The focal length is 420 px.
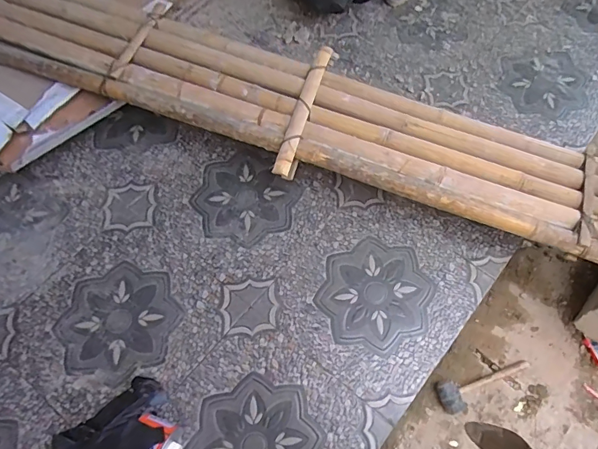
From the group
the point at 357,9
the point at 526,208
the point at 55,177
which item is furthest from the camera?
the point at 357,9

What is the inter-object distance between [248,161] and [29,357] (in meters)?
0.800

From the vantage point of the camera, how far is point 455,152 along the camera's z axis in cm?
111.0

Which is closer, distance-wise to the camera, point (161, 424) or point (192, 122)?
point (161, 424)

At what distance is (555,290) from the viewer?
1275 mm

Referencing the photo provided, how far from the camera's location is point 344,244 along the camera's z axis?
122.8 centimetres

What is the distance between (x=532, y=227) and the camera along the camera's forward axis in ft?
3.284

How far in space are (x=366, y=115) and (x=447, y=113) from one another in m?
0.233

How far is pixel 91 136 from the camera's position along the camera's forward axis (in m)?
1.448

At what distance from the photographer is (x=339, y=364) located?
1.090m

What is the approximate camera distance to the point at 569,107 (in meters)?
1.342

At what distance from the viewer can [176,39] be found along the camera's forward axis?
131.6 cm

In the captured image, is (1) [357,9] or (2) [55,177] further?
(1) [357,9]

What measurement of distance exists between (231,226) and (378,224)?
0.439 metres

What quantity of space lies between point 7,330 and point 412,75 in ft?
4.746

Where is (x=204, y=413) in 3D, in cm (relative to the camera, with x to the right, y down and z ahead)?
(-23.3, 48.3, 107.9)

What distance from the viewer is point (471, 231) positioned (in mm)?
1206

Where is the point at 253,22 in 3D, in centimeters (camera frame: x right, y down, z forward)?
(-15.3, -72.8, 160.3)

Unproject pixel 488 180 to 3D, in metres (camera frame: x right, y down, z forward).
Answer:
(0.507, -0.118, 1.073)

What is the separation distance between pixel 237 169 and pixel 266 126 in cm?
23.6

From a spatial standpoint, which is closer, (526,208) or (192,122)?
(526,208)

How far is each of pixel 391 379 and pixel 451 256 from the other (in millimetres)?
395

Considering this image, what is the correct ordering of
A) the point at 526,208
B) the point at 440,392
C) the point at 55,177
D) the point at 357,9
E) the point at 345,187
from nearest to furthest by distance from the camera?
the point at 526,208
the point at 440,392
the point at 345,187
the point at 55,177
the point at 357,9
